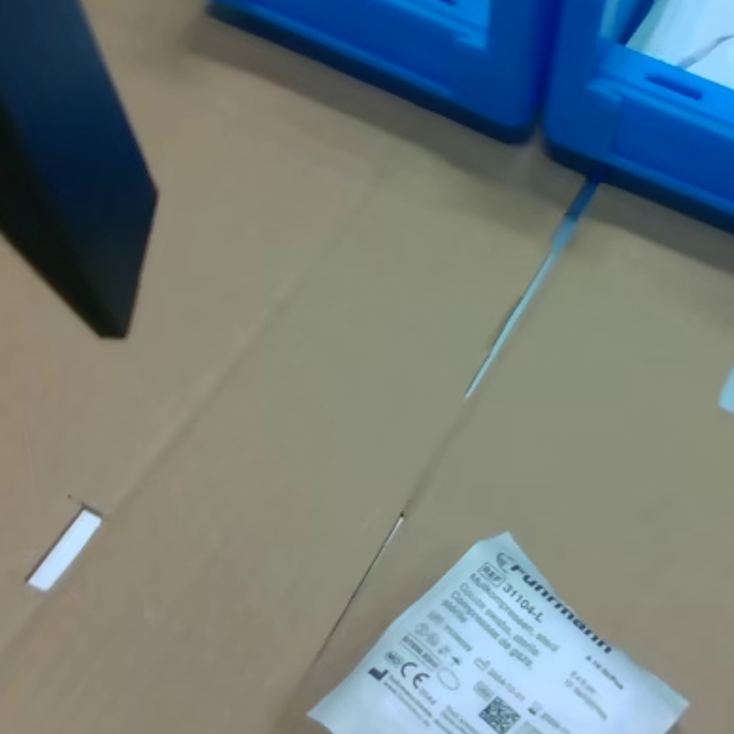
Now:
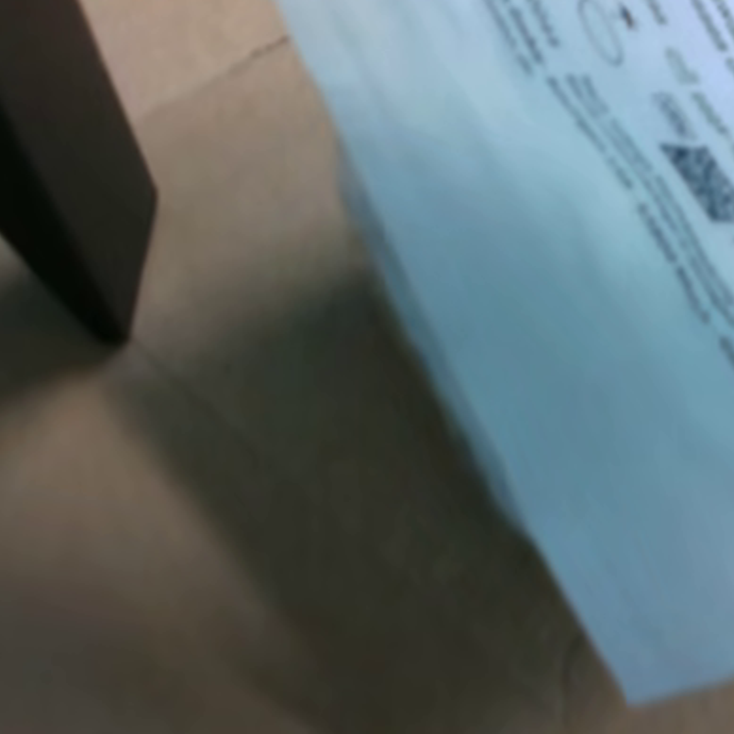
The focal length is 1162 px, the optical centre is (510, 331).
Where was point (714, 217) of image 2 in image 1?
[502, 732]
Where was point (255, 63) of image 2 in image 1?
[313, 626]
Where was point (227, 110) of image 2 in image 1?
[310, 658]
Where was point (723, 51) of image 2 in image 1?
[497, 637]
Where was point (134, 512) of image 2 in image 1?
out of view
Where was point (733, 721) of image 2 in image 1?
out of view
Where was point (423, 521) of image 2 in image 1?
out of view
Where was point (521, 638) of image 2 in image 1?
out of view
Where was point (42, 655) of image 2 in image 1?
out of view
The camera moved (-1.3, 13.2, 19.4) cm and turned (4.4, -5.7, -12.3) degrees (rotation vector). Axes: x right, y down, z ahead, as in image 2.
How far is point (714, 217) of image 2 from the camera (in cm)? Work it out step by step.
In image 1: (502, 732)
Lens distortion: small
Without the rotation = (502, 732) rotated by (-4.4, 5.7, 12.3) degrees = (521, 836)
Disparity in y = 836 - 217 = 619 px
Pixels from centre = 836 - 331 = 505 px
Depth = (focal length * move down - pixels from centre * move ahead) / disparity = (1162 * 13.2 - 505 * 19.4) / 619 = (15338.4 - 9797) / 619 = 5541.4 / 619 = 9.0 cm
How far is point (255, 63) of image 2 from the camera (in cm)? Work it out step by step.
In image 1: (313, 626)
Lens distortion: small
Without the rotation = (313, 626) rotated by (-4.4, 5.7, 12.3) degrees = (359, 680)
Disparity in y = 680 - 63 = 617 px
Pixels from centre = 680 - 331 = 349 px
Depth = (focal length * move down - pixels from centre * move ahead) / disparity = (1162 * 13.2 - 349 * 19.4) / 617 = (15338.4 - 6770.6) / 617 = 8567.8 / 617 = 13.9 cm
